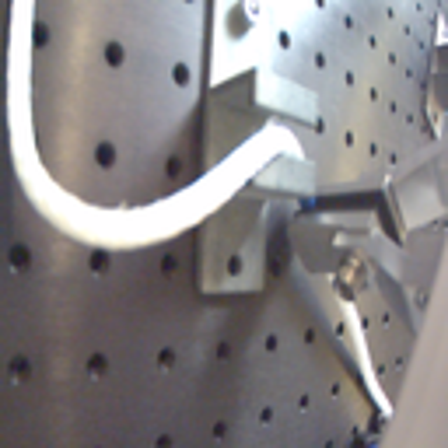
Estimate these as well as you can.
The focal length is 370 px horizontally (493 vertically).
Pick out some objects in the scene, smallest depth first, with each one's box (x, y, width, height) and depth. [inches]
metal bracket: [196, 0, 122, 294], 4.4 in
white cable: [336, 298, 56, 122], 6.9 in

